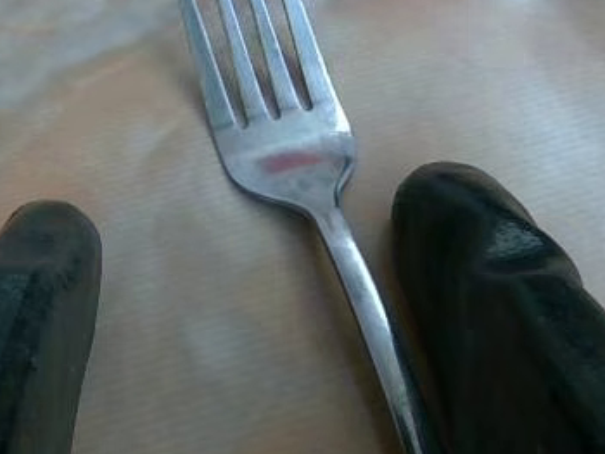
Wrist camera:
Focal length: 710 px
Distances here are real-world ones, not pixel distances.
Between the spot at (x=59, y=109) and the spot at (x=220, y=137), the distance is 3.2 centimeters.
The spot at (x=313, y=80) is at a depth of 12.9 centimeters.
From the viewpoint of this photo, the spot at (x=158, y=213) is 11.6 centimeters away.
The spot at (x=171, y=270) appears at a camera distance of 11.1 centimeters.
